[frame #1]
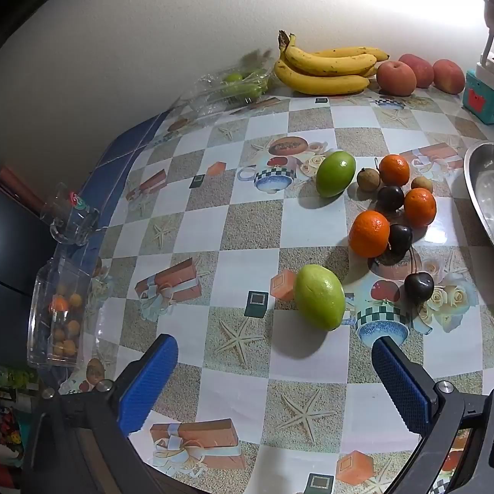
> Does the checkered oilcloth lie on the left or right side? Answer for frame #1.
Right.
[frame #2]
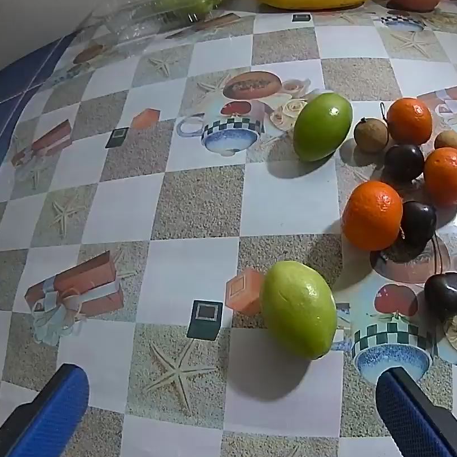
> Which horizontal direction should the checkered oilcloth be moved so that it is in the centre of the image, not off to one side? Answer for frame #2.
Left.
